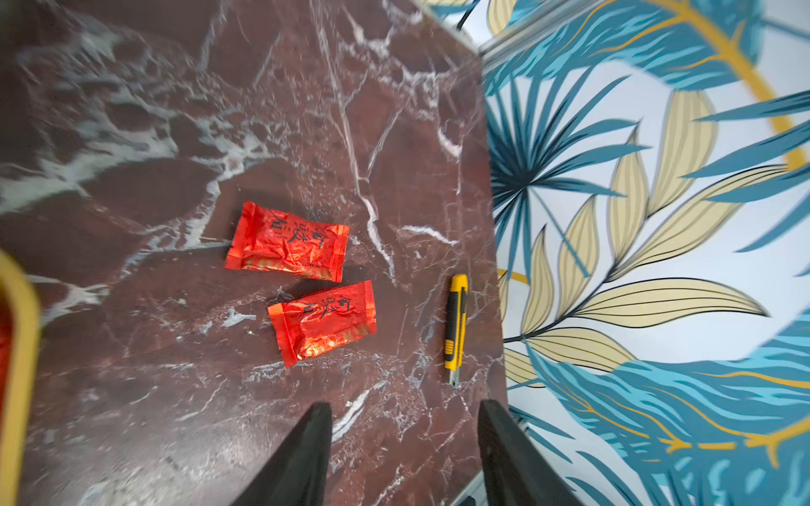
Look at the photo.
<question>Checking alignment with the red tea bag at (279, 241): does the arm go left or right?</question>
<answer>Left.</answer>
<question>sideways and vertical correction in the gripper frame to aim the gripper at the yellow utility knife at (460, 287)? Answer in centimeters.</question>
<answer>Right: 8.8 cm, then down: 15.6 cm.</answer>
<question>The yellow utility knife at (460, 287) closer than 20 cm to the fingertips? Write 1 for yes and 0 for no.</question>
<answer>0</answer>
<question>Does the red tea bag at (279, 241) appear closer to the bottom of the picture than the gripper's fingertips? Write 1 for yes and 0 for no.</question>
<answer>0.</answer>
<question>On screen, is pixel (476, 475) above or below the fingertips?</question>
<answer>Below.</answer>
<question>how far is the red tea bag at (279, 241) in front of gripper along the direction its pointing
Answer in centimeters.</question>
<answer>About 15.8 cm.</answer>
